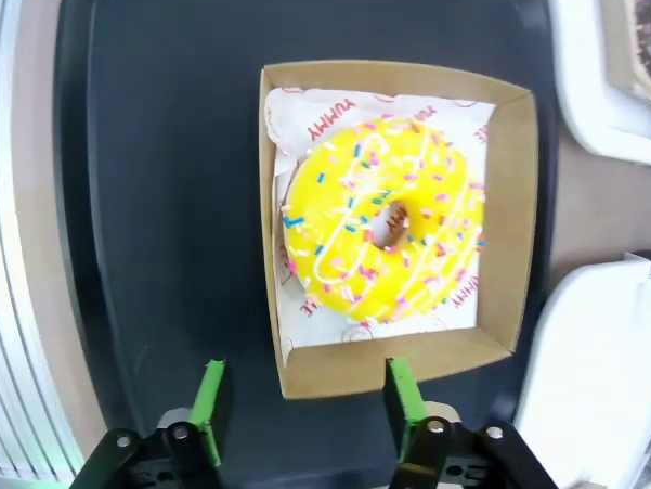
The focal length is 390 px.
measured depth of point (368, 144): 15 centimetres.
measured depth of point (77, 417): 18 centimetres.
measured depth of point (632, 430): 33 centimetres.
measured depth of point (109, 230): 17 centimetres.
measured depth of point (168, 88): 16 centimetres.
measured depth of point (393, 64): 15 centimetres.
